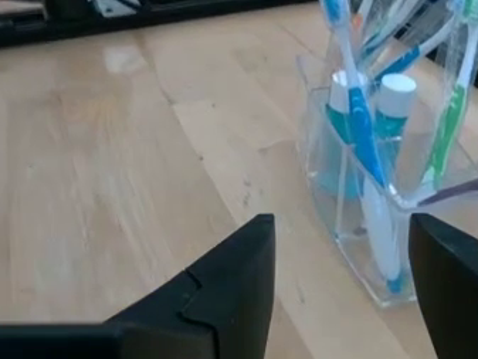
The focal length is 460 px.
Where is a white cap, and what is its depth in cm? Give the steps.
Position in the image: (397, 92)
Edges: (390, 117), (401, 74)
Size in pixels = √((401 - 390)² + (117 - 74)²) = 44 px
Real size ≈ 2.8 cm
Depth = focal length · real size / size in pixels = 460 · 2.8 / 44 = 29.3 cm
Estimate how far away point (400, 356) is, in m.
0.24
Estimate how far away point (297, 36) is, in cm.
58.9
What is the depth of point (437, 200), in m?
0.24
